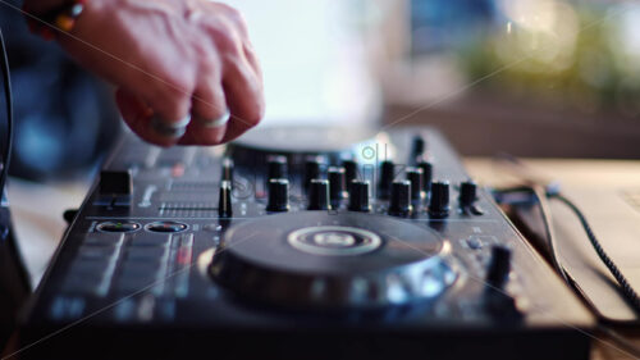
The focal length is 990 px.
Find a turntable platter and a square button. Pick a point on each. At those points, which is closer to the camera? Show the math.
Turntable platter: pixel (333, 260), depth ≈ 51.7 cm
Square button: pixel (149, 240), depth ≈ 58.6 cm
Comparison: 51.7 < 58.6
Closer to the camera: turntable platter
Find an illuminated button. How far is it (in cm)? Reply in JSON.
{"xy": [118, 227], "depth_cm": 60.7}
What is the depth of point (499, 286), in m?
0.523
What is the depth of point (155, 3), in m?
0.636
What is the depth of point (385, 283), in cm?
50.2
